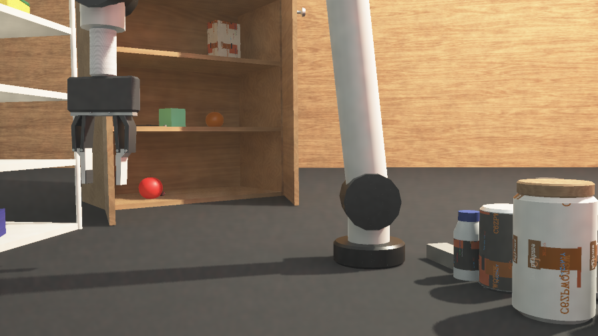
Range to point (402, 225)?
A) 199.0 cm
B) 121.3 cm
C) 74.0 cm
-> B) 121.3 cm
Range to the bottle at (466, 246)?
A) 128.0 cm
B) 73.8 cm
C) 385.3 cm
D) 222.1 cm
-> B) 73.8 cm
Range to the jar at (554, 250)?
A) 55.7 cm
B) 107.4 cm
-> A) 55.7 cm
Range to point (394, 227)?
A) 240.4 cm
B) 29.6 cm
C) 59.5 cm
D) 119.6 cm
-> D) 119.6 cm
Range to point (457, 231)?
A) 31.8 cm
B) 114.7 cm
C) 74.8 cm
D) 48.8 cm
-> C) 74.8 cm
